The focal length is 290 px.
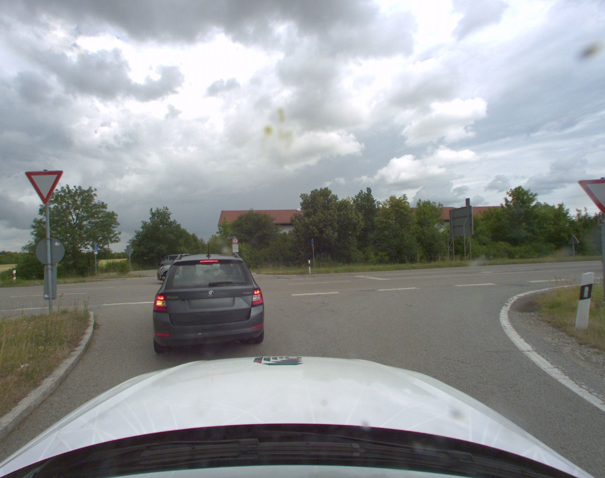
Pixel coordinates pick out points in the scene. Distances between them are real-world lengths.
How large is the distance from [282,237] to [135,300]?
1068 inches

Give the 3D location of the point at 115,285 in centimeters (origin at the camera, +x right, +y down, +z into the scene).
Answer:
(-1078, 266, 1585)

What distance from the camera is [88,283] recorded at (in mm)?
18791

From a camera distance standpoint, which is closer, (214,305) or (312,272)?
(214,305)

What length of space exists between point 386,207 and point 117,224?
28.1 m

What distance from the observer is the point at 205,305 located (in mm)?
3711

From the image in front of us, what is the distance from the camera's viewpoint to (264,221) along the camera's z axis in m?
35.6

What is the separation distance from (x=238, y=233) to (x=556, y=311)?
3239cm

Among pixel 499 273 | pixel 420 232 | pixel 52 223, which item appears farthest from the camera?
pixel 420 232

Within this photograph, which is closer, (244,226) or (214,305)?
(214,305)

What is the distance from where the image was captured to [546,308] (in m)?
6.87

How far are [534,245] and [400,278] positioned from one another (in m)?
29.6

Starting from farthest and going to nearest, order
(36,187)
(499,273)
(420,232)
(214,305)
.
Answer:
1. (420,232)
2. (499,273)
3. (36,187)
4. (214,305)

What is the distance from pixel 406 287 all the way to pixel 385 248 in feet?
78.7

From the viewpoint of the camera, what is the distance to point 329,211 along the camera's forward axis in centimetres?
2932

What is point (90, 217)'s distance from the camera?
2689cm

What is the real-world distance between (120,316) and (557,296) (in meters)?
10.2

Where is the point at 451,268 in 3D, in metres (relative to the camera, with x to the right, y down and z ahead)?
(10.45, 2.10, 22.06)

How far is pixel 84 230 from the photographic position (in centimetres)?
2515

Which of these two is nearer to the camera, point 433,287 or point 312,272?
point 433,287

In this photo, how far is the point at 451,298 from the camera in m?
8.59

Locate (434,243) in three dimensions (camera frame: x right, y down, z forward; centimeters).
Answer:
(1344, 51, 3188)

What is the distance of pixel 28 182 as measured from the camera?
5.69m
